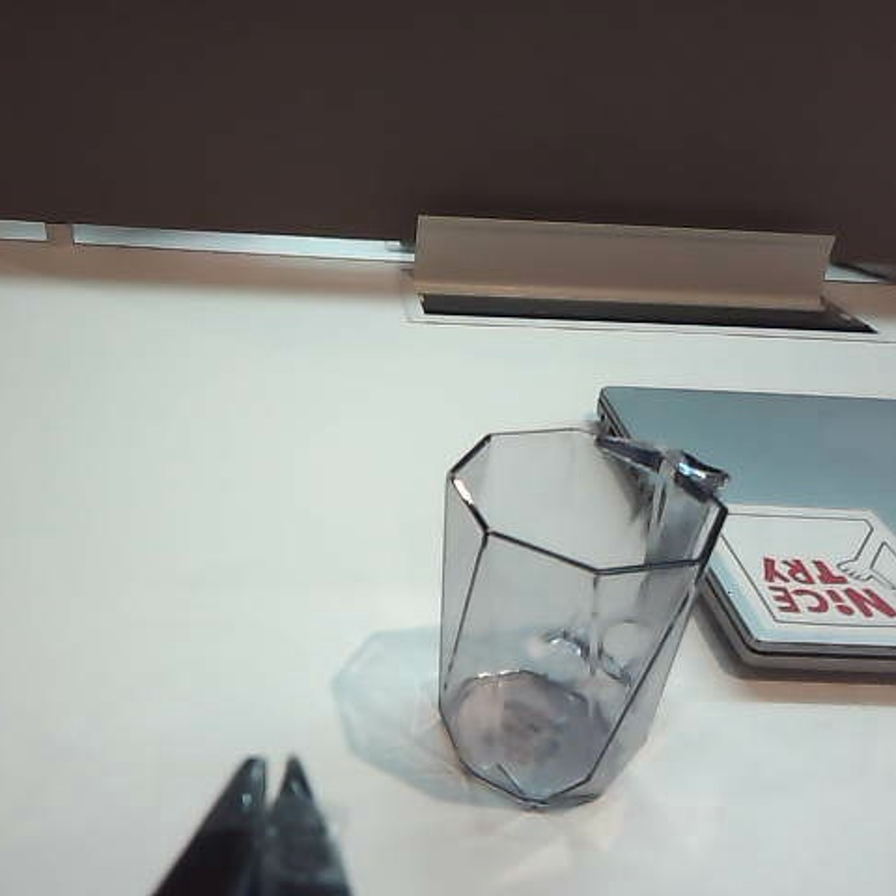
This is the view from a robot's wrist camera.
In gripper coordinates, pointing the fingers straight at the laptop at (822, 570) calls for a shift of 21 centimeters to the right and 14 centimeters down.
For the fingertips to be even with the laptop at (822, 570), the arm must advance 23 centimeters.
